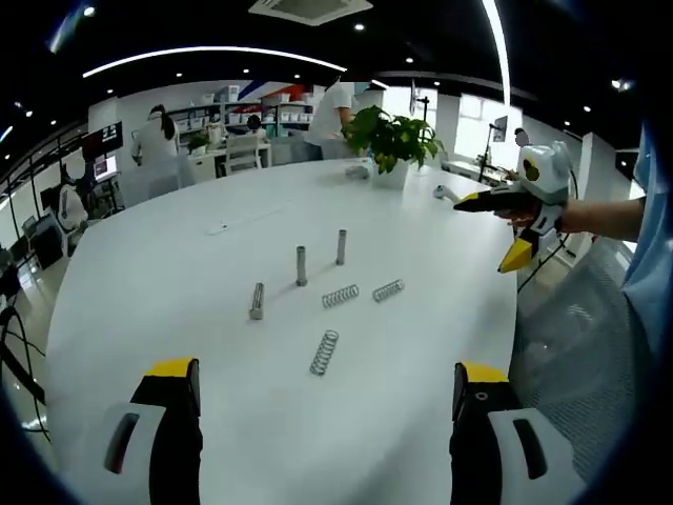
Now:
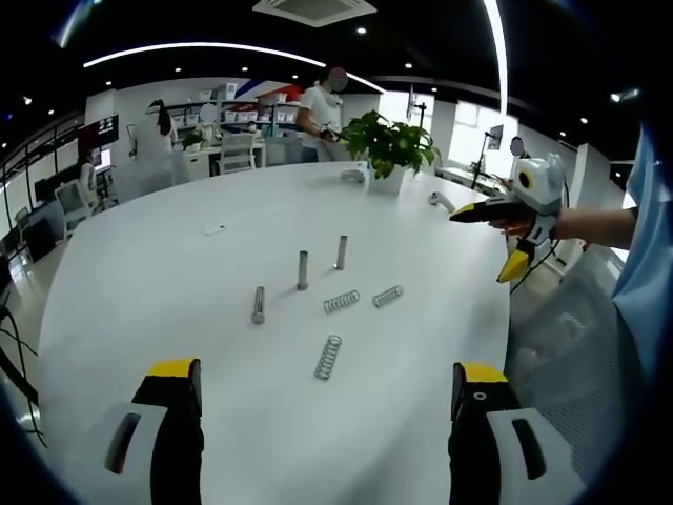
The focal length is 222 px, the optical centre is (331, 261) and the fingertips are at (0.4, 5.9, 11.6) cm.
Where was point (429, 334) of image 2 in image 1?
[432, 328]
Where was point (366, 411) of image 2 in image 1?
[363, 410]
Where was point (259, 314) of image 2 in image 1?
[257, 310]
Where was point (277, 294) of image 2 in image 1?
[276, 290]
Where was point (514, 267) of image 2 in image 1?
[517, 257]
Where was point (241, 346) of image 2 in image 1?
[239, 343]
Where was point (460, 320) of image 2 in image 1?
[465, 314]
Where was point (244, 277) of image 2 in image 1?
[245, 275]
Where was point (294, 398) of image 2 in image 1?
[289, 394]
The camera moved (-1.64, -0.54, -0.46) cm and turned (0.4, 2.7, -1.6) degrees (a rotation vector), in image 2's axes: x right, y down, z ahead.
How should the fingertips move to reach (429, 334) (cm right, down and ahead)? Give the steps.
Same point in image 1: (432, 328)
Lens distortion: too large to triangulate
Depth by eye ~ 26.1 cm
Right of the camera ~ 12.9 cm
Down from the camera ~ 9.6 cm
From the fingertips = (right, down, depth) - fingertips = (12.9, 9.6, 26.1) - (0.4, 5.9, 11.6) = (12.5, 3.7, 14.5) cm
Is that point where the fingertips would close? no
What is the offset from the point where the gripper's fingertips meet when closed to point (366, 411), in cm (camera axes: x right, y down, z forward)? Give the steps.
Same point in image 1: (363, 410)
Lens distortion: too large to triangulate
Depth by eye ~ 17.3 cm
Right of the camera ~ 3.3 cm
Down from the camera ~ 14.2 cm
From the fingertips = (right, down, depth) - fingertips = (3.3, 14.2, 17.3) - (0.4, 5.9, 11.6) = (2.9, 8.3, 5.7) cm
Is that point where the fingertips would close? no
